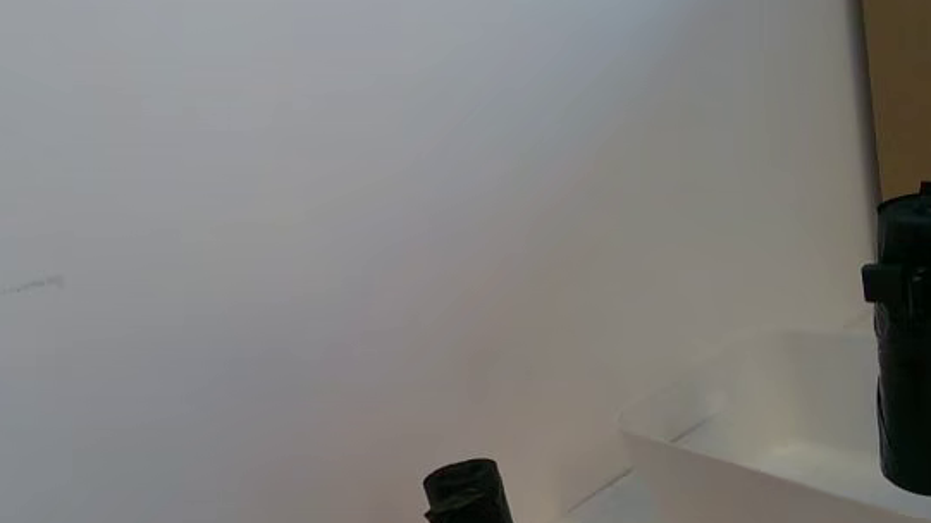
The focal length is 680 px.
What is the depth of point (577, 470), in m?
0.62
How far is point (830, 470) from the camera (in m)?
0.55
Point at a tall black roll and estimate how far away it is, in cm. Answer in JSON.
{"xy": [909, 283], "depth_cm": 30.4}
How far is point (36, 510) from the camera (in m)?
0.42
